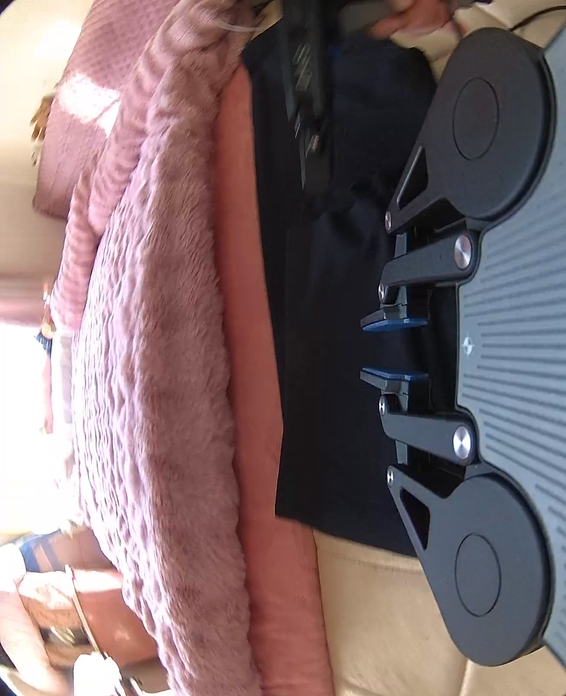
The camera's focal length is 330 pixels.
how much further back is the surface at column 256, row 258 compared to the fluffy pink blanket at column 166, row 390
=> The range offset of the surface at column 256, row 258 beyond the fluffy pink blanket at column 166, row 390 is 47 millimeters.
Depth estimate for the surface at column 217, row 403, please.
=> The camera sees the surface at column 217, row 403 at a depth of 305 millimeters.
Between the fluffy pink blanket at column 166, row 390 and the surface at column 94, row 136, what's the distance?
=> Taking depth into account, the fluffy pink blanket at column 166, row 390 and the surface at column 94, row 136 are 1828 millimeters apart.
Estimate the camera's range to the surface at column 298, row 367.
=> The camera sees the surface at column 298, row 367 at a depth of 273 millimeters.
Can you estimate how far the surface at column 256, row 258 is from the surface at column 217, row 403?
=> In the real scene, the surface at column 217, row 403 and the surface at column 256, row 258 are separated by 158 millimeters, point to point.
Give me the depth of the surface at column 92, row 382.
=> Seen from the camera, the surface at column 92, row 382 lies at a depth of 953 millimeters.
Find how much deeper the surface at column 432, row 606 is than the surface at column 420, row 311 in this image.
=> From the viewpoint, the surface at column 432, row 606 is farther than the surface at column 420, row 311 by approximately 62 millimeters.
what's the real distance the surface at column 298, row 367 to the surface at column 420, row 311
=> The actual distance between the surface at column 298, row 367 and the surface at column 420, row 311 is close to 179 millimeters.
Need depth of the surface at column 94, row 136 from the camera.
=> Along the camera's viewing axis, the surface at column 94, row 136 is 1283 millimeters out.
